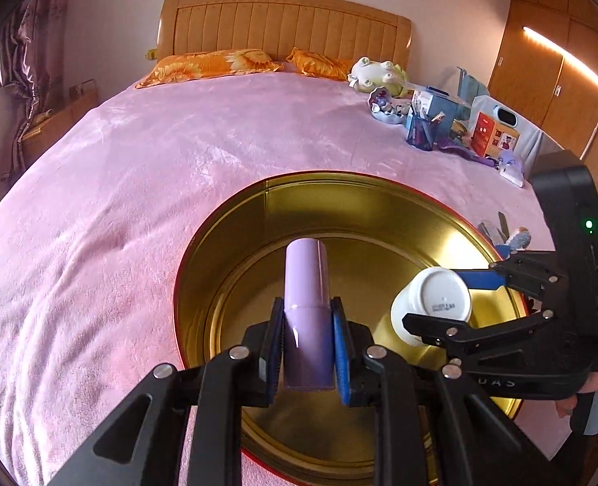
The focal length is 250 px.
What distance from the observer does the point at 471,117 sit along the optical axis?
1.170 m

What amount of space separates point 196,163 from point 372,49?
5.616ft

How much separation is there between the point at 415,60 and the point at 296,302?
220.6cm

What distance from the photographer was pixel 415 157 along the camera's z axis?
532 millimetres

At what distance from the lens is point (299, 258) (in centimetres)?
12.0

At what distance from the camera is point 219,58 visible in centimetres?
101.1

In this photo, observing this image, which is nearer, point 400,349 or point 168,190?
point 400,349

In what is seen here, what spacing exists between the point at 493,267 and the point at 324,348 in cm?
15.9

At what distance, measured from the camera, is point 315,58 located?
1135mm

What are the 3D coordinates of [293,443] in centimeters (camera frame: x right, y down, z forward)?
(-0.5, 14.5, 13.8)

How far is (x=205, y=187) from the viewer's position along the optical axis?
34.3 cm

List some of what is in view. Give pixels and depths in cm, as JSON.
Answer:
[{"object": "pen holder", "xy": [422, 130], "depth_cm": 59.8}, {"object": "pink blanket", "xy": [147, 173], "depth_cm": 36.5}, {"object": "white jar", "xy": [432, 299], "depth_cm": 16.8}, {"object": "big round gold tin", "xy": [391, 205], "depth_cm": 25.7}, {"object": "lilac tube", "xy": [308, 287], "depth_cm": 11.0}]

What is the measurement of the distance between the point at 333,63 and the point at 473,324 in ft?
5.023

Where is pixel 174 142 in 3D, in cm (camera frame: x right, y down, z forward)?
(-26.3, -21.0, 44.9)

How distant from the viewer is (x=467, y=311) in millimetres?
156

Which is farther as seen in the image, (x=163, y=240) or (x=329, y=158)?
(x=329, y=158)

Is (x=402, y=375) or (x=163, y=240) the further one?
(x=163, y=240)

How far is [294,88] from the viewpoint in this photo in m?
0.824
